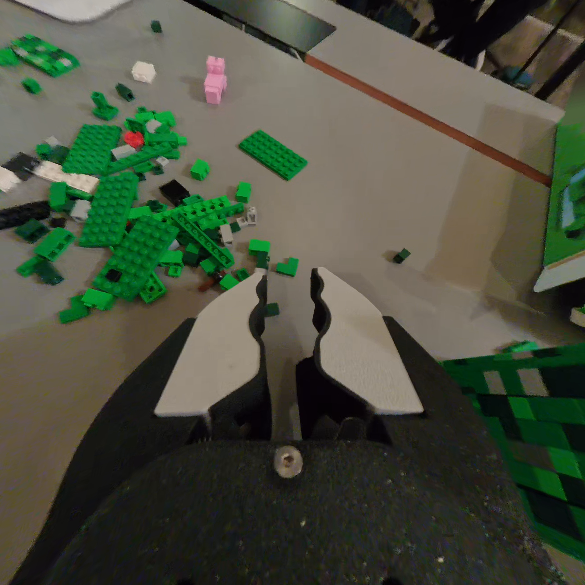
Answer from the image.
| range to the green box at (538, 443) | 91 mm |
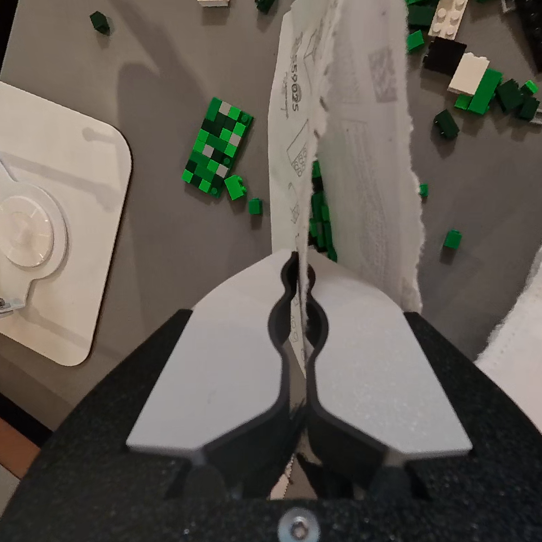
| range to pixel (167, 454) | 64 mm |
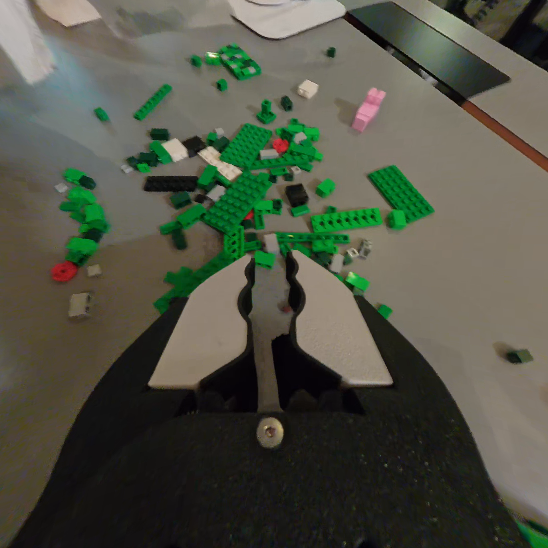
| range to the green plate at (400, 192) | 222 mm |
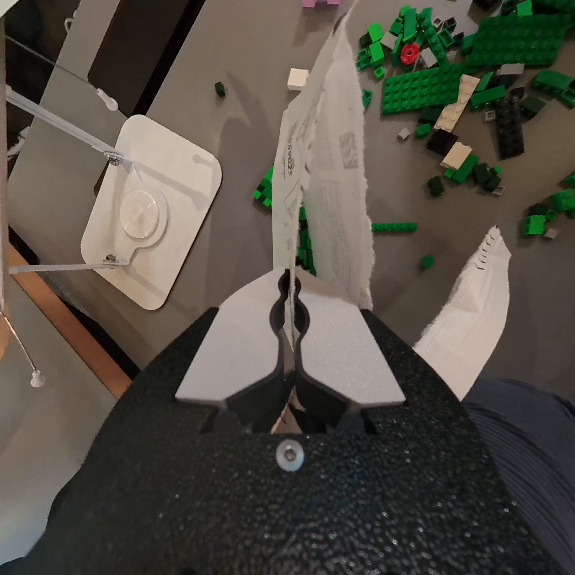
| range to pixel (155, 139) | 312 mm |
